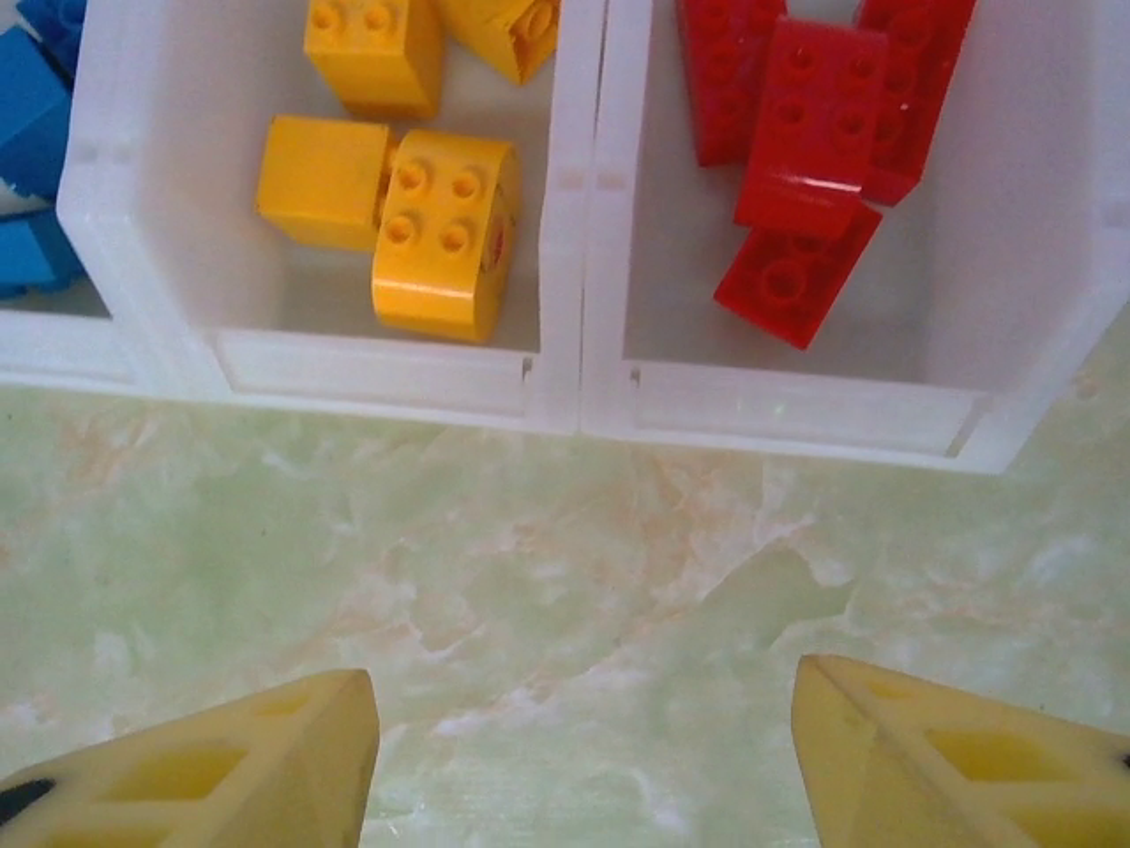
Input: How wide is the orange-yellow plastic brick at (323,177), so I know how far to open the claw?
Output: The orange-yellow plastic brick at (323,177): about 39mm.
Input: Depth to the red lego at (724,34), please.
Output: Close to 217mm.
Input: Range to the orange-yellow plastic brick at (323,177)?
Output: The depth is 210mm.
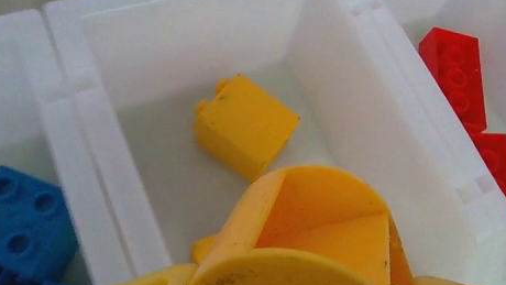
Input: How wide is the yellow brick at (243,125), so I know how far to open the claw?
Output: The yellow brick at (243,125): about 40mm.
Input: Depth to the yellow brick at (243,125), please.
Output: Close to 201mm.
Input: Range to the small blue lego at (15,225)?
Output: The depth is 157mm.
